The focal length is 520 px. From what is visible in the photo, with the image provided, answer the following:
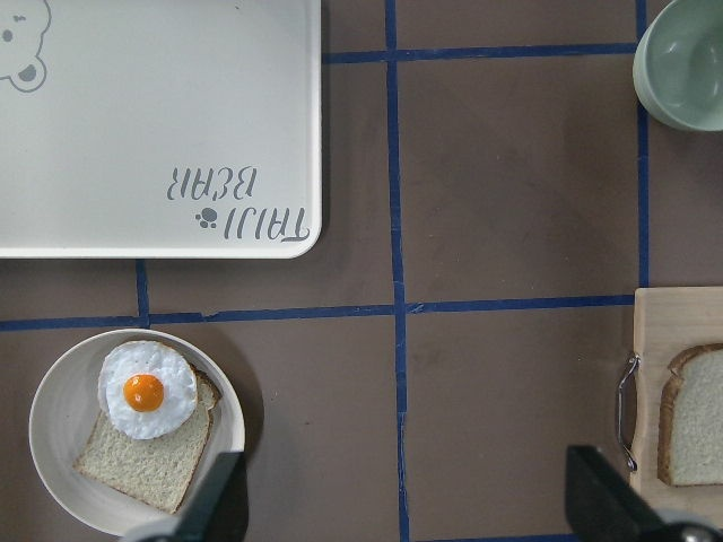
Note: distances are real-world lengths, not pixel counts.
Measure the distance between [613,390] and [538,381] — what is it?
7.5 centimetres

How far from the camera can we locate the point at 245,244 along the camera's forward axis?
494mm

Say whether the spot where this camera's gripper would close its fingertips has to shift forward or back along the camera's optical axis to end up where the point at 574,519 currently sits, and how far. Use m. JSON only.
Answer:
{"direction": "back", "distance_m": 0.020}

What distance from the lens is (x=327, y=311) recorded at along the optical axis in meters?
0.501

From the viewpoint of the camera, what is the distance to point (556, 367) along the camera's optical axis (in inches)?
19.98

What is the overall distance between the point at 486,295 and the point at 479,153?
0.444ft

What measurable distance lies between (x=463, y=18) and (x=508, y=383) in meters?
0.348

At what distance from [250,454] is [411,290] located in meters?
0.224

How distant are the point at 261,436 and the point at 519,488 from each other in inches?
10.18

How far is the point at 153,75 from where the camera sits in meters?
0.482

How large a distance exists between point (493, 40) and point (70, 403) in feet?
1.727

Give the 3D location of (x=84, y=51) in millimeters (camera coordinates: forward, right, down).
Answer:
(480, -262, -200)

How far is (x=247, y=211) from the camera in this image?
492mm

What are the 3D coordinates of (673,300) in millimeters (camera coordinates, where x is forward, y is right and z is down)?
(494, 290, 32)

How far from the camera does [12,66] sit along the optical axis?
1.575 feet

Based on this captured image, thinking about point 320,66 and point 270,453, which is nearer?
point 320,66

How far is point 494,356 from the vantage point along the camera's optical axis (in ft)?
1.660

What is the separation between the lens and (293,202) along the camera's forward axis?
49.1cm

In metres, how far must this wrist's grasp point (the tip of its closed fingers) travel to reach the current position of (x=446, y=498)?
0.399

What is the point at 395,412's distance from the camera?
508 mm

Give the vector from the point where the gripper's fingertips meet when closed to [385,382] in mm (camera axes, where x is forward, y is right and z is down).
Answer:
(346, 6, 51)

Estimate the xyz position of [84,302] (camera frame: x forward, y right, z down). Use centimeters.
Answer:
(49.7, -27.1, 3.3)

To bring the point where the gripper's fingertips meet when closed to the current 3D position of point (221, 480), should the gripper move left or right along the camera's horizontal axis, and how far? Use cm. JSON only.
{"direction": "left", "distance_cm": 4.6}
